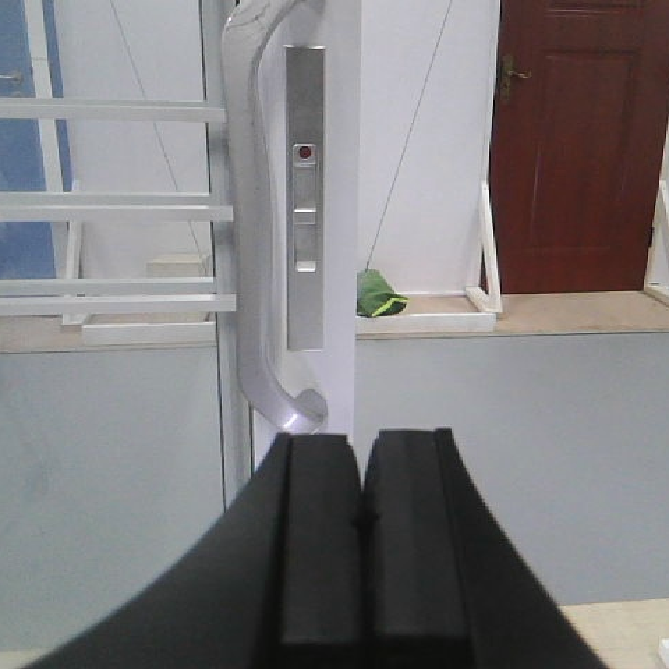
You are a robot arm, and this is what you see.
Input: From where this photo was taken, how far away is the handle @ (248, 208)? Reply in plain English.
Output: It's about 0.469 m away.
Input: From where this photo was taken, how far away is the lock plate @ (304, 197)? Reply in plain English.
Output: It's about 0.485 m away.
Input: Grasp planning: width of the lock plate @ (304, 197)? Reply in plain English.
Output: Approximately 0.025 m.
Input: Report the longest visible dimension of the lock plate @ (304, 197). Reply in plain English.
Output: 0.213 m end to end.
